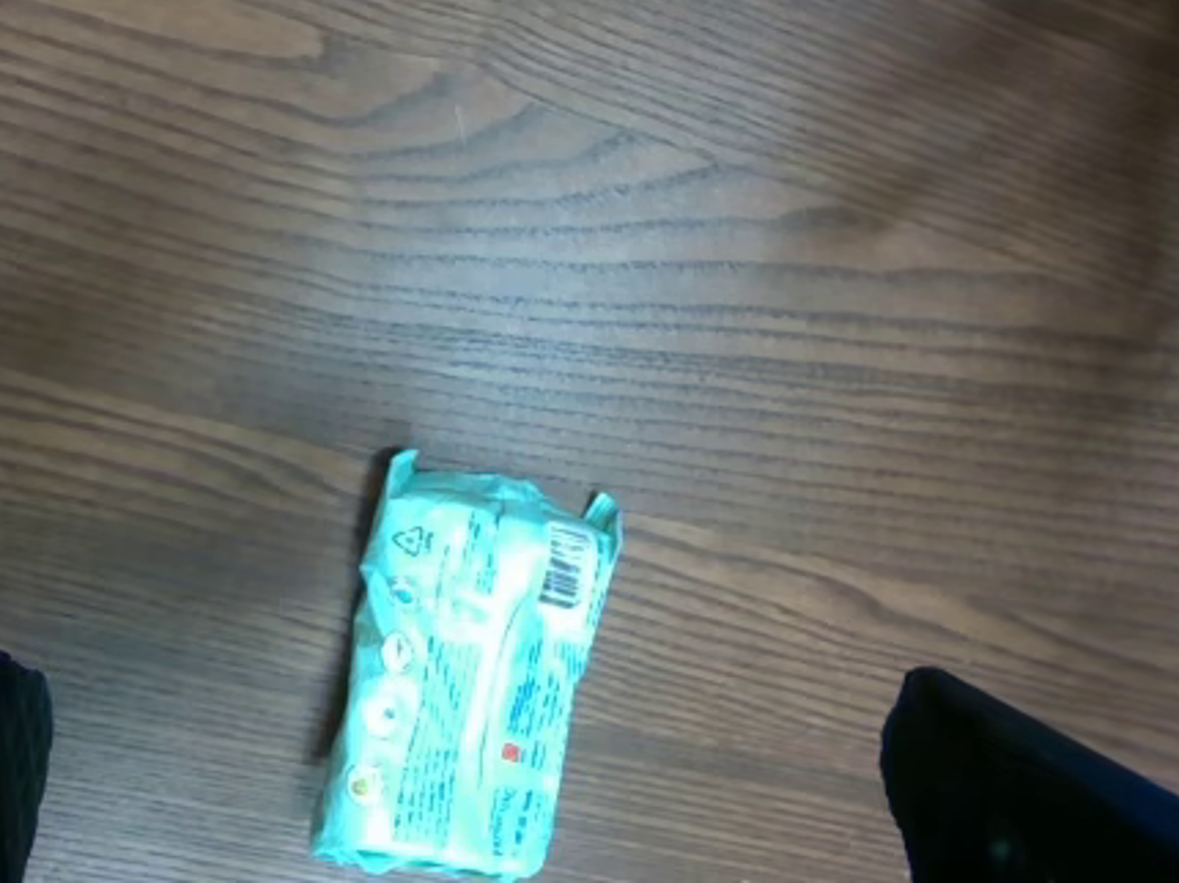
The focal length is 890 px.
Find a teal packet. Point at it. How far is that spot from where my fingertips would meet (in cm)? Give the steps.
Where the fingertips would meet: pixel (450, 706), depth ≈ 9.5 cm
Teal packet: pixel (489, 566), depth ≈ 26.8 cm
Ahead = object depth − fingertip depth = 26.8 − 9.5 = 17.3 cm
Right of the fingertips ≈ 1.0 cm
Down from the fingertips ≈ 1.9 cm
Distance = √(ahead² + right² + down²) = √(17.3² + 1.0² + 1.9²) = 17.4 cm
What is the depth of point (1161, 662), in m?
0.340
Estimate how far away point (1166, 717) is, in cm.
34.3
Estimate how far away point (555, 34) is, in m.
0.283
